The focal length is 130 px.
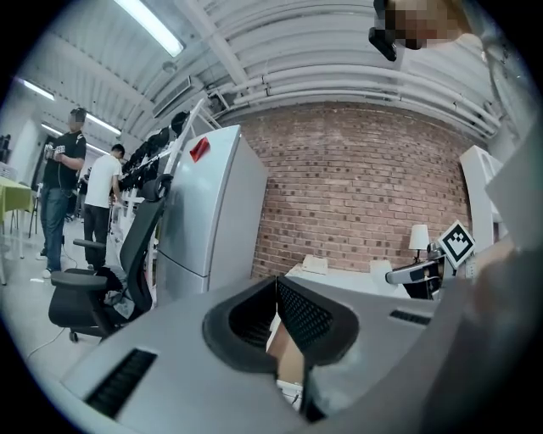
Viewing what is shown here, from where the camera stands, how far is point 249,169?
0.815 metres

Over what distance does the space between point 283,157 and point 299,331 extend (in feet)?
4.212

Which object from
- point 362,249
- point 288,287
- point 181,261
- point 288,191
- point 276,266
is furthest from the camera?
point 288,191

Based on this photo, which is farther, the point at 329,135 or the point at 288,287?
the point at 329,135

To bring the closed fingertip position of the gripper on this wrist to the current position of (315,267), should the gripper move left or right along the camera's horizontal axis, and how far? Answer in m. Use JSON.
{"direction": "right", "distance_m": 0.247}

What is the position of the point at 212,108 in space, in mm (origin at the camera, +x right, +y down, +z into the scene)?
(-888, -1542, 1432)

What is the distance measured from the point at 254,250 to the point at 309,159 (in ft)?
3.130

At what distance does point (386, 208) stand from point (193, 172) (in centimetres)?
138.1

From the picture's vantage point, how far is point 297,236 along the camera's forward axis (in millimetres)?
1008

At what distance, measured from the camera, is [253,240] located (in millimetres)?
989

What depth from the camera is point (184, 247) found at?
1.924 ft

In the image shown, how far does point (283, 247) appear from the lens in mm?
1027

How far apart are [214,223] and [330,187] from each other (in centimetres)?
89.5

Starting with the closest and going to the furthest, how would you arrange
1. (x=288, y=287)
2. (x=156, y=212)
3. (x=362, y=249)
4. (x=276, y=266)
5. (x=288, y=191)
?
(x=288, y=287)
(x=156, y=212)
(x=362, y=249)
(x=276, y=266)
(x=288, y=191)

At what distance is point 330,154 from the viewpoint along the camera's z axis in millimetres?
1035

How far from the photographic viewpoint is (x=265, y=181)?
1077 millimetres

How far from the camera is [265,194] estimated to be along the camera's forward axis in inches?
45.85

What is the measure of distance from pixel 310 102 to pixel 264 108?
0.603m

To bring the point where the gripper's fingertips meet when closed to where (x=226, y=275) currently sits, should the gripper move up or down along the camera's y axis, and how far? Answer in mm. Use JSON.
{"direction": "down", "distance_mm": 314}

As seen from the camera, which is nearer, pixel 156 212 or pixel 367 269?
pixel 156 212

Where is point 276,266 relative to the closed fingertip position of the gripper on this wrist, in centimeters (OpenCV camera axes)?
(1.1, 37.5, 90.6)

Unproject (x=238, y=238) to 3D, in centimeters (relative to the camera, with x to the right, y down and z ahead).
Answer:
(-22.4, 15.1, 79.5)

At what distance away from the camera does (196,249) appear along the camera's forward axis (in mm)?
558

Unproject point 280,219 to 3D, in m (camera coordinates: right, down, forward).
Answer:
(0.055, 0.034, 1.078)

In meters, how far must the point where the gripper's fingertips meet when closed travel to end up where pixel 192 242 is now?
0.632

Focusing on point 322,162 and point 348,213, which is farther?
point 322,162

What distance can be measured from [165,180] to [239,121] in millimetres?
1459
